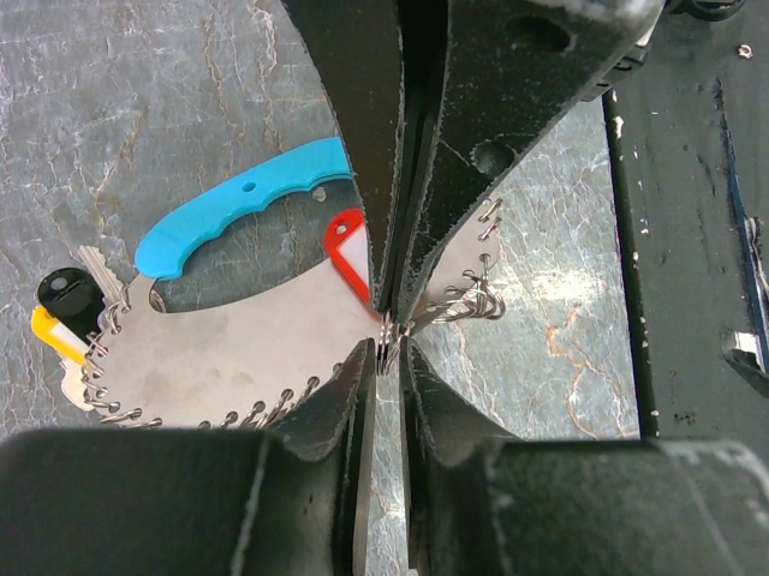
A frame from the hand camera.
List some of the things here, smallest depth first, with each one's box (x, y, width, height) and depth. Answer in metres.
metal saw blade with blue handle: [84, 138, 415, 289], 0.175 m
yellow and white tag: [31, 305, 58, 60], 0.199 m

